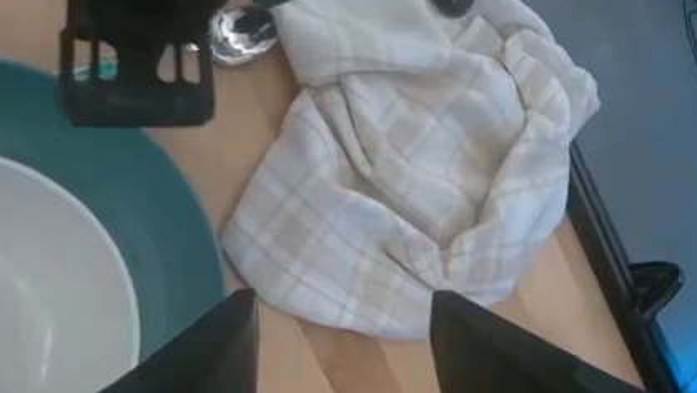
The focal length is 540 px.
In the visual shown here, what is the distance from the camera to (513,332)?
0.287ft

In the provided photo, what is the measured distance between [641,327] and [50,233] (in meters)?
0.502

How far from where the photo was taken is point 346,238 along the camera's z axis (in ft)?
1.128

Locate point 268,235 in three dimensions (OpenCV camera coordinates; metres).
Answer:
(-0.049, 0.024, 0.324)

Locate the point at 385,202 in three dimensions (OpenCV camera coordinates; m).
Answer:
(0.023, 0.004, 0.360)

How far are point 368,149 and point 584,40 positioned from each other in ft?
6.626

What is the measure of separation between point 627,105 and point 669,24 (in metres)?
0.567

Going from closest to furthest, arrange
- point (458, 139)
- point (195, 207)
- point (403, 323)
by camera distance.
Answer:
point (195, 207) → point (403, 323) → point (458, 139)

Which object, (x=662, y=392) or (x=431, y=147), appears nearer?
(x=431, y=147)

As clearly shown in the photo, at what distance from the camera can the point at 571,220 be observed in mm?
513

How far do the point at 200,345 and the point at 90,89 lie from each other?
0.139 metres

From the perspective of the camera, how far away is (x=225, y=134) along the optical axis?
34.5 cm

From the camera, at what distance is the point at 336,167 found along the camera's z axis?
342 mm

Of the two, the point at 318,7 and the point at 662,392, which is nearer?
the point at 318,7

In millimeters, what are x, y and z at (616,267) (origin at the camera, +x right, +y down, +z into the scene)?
(245, 66, 513)

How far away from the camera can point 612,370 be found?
507 mm

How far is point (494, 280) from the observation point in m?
0.402

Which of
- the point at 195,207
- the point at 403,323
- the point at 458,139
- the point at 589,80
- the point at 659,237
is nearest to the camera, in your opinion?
the point at 195,207

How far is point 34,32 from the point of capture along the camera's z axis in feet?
0.960

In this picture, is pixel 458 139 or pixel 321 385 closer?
pixel 321 385

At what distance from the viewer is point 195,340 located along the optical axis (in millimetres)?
77

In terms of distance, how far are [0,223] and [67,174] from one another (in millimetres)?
61

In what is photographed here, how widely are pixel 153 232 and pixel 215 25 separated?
13.8 centimetres
